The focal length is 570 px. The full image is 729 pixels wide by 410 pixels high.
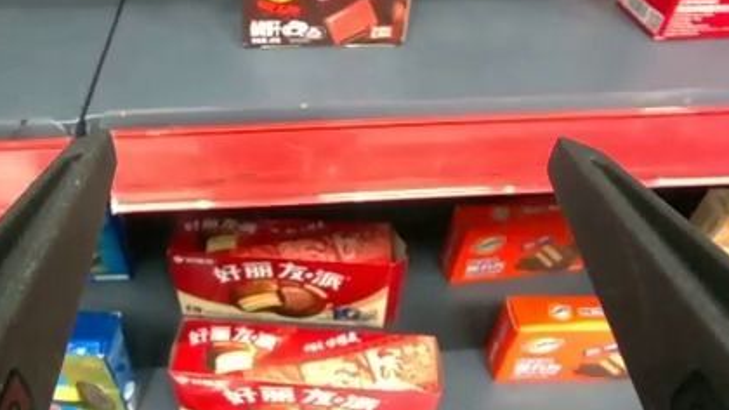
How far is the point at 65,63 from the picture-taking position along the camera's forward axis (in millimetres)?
292

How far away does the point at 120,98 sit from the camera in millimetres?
272

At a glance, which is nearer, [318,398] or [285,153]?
[285,153]

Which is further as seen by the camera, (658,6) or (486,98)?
(658,6)

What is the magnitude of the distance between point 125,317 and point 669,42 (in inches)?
23.46

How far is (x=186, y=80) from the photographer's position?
0.940 feet

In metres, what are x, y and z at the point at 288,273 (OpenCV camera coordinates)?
(-0.083, 0.073, 0.614)

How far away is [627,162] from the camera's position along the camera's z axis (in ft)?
1.01

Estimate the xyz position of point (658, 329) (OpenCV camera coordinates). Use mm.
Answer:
(45, 19, 94)

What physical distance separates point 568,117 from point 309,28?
141 mm

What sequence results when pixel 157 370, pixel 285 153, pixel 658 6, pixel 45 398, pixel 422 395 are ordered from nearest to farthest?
pixel 45 398
pixel 285 153
pixel 658 6
pixel 422 395
pixel 157 370

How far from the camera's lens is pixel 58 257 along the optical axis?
0.09 m

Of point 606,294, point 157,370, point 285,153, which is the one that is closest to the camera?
point 606,294

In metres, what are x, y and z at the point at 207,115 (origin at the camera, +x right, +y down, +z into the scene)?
(-0.077, -0.044, 0.268)

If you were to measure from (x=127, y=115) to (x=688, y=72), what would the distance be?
0.29 metres

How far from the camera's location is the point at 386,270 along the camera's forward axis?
614 millimetres

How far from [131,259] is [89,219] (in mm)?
641

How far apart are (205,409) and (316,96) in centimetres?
38.5

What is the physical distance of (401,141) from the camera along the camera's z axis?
0.925 ft

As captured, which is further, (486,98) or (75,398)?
(75,398)

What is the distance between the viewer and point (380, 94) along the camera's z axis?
0.935 ft

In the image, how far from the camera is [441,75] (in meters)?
0.30

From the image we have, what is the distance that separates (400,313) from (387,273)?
9.8 cm
